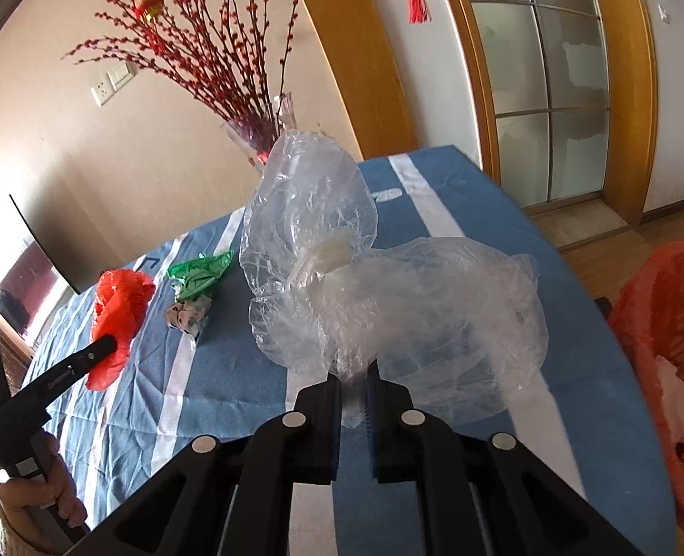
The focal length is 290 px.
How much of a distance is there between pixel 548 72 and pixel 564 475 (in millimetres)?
1402

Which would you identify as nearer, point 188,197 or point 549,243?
point 549,243

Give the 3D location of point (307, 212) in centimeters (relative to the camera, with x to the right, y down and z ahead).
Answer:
(-1.6, -3.0, 13.1)

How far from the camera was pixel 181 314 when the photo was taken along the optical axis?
24.6 cm

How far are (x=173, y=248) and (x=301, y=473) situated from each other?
50.5cm

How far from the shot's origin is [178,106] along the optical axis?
24.83 inches

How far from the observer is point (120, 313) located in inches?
8.68

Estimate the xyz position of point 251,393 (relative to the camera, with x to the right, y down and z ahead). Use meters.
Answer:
(-0.066, 0.083, 0.195)

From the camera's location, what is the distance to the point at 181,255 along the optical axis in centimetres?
41.9

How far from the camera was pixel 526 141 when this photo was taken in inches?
39.60

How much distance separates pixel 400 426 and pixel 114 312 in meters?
0.27

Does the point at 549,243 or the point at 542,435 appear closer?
the point at 542,435

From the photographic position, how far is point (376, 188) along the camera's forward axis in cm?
34.7

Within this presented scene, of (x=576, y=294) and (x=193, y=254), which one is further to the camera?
(x=193, y=254)

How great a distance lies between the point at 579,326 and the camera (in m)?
0.14

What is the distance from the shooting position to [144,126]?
646 mm

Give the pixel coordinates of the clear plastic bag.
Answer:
(402, 303)

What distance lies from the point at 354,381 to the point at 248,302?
190 millimetres
